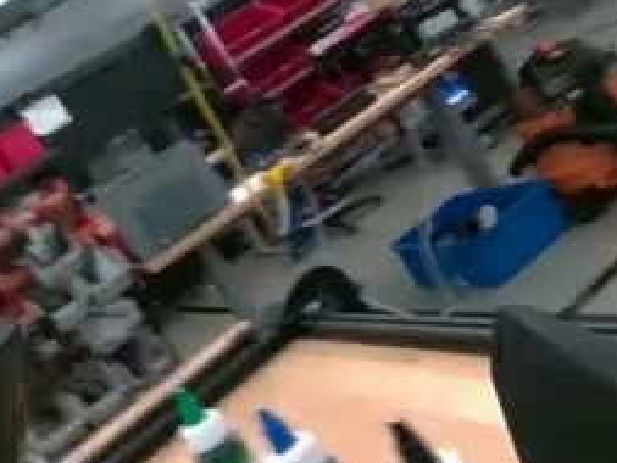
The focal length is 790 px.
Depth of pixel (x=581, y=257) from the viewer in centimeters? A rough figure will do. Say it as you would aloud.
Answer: Two hundred sixty-two centimetres.
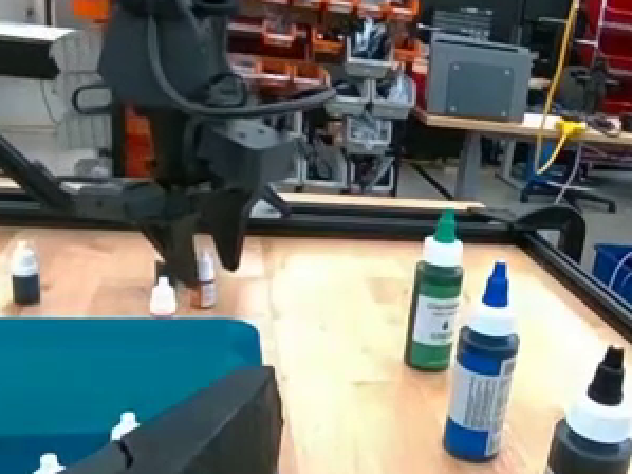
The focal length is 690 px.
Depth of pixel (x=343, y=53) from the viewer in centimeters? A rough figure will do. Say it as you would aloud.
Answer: Two hundred nineteen centimetres.
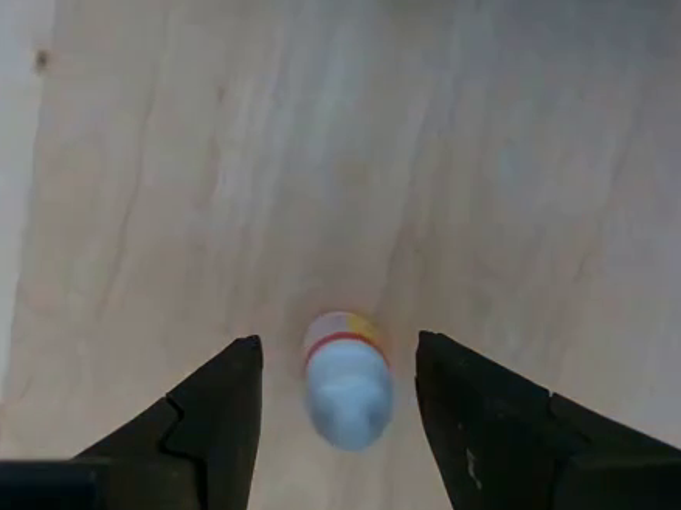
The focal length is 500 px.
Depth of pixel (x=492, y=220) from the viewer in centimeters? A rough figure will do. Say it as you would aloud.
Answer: Thirteen centimetres.
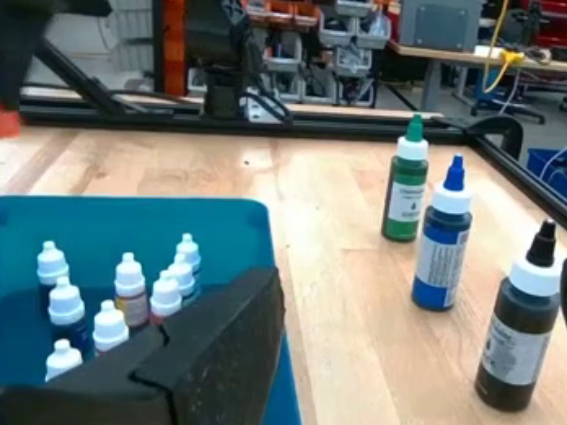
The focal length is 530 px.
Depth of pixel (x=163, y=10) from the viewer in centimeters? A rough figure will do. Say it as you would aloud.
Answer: Two hundred forty-six centimetres.
